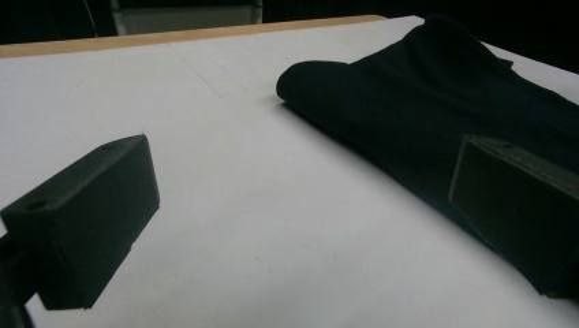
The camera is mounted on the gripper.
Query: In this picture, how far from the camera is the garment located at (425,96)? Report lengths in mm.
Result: 299 mm
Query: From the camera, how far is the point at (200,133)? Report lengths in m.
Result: 0.238 m
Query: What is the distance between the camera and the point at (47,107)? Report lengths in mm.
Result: 241 mm
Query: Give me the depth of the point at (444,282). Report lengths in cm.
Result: 16.2 cm
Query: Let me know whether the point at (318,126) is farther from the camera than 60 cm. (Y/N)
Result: N
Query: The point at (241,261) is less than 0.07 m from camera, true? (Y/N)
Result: N
